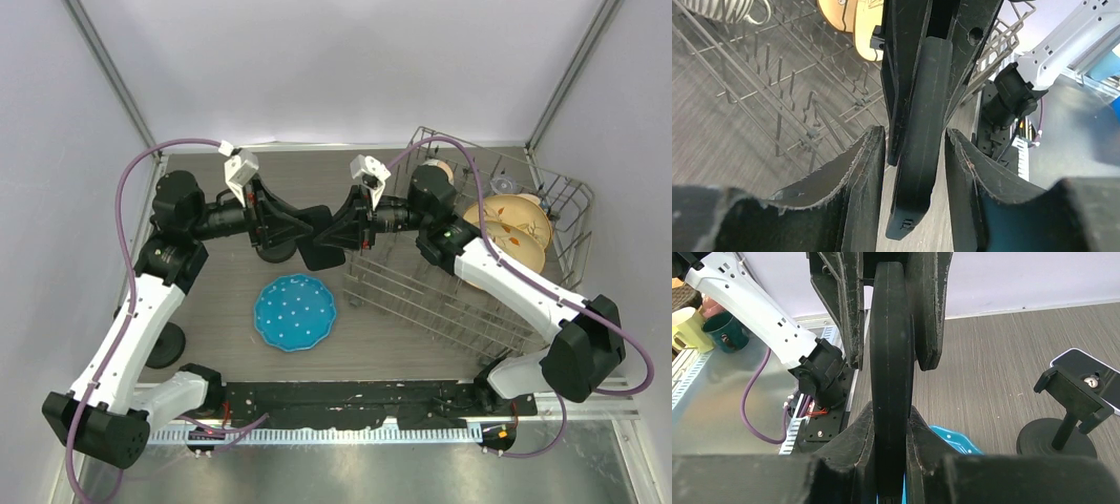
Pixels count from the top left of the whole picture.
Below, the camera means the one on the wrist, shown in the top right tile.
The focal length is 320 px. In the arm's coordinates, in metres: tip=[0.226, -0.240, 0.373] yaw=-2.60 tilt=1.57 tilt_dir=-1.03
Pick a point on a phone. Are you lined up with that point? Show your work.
Phone: pixel (920, 139)
Going straight down, the gripper lands at: (913, 130)
Error right in the picture ≈ -0.006 m, after correcting for the viewing angle (in raw pixels, the point is right of the landing spot)
Error up in the picture ≈ -0.022 m
Picture right, in the arm's axes = (cos(yaw), sin(yaw)) = (cos(-2.60), sin(-2.60)) = (-0.857, -0.516)
Picture up, in the arm's axes = (-sin(yaw), cos(yaw)) = (0.516, -0.857)
Move = error right × picture right + error up × picture up = -0.006 × (-0.857, -0.516) + (-0.022) × (0.516, -0.857) = (-0.006, 0.022) m
New position = tip + move = (0.226, -0.240) + (-0.006, 0.022) = (0.220, -0.218) m
Distance to move = √((-0.006)² + 0.022²) = 0.023 m
Lined up (within 0.02 m)? 0.023 ≥ 0.02, so no
